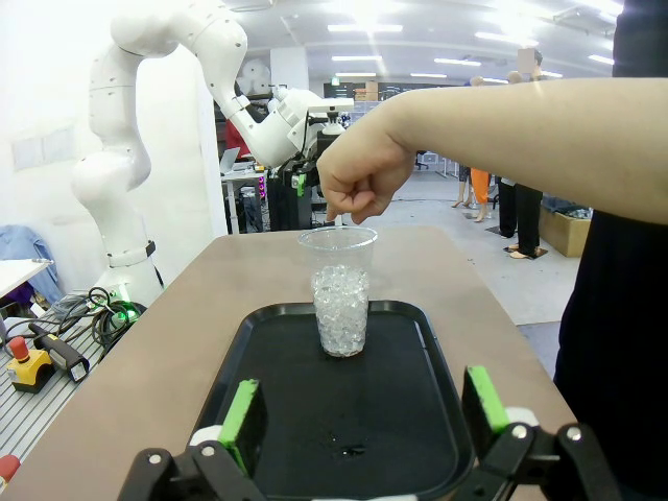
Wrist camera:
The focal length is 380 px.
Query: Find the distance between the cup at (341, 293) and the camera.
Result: I'd estimate 41.1 centimeters.
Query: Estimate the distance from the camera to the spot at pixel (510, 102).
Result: It's roughly 23.0 centimeters from the lens.
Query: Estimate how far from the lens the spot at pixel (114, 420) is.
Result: Close to 34.7 centimeters.
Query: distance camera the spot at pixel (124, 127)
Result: Close to 71.0 centimeters.
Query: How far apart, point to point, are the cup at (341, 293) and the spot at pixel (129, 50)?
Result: Somewhere around 65.6 centimeters.
